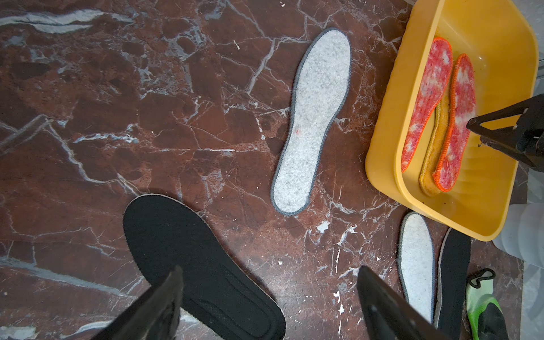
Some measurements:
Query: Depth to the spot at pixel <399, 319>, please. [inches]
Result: 2.5 inches.
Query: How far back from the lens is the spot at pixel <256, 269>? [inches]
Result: 9.8 inches.
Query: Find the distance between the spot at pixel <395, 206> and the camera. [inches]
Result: 12.7 inches.
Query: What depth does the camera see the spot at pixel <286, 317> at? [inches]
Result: 10.3 inches.
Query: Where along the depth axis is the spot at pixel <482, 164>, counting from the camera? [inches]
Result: 13.4 inches.
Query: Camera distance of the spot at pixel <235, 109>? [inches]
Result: 9.4 inches.
